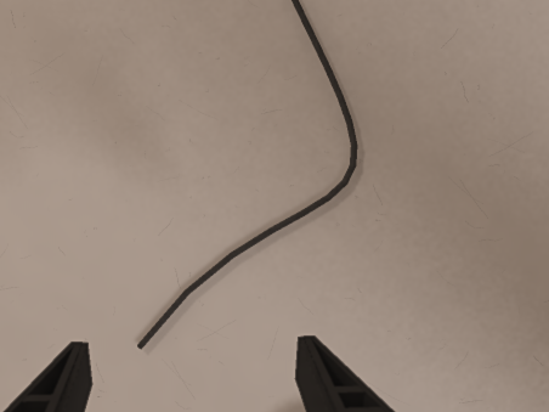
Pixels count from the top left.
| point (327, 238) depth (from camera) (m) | 0.228 |
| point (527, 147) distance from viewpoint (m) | 0.235 |
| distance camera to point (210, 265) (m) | 0.224 |
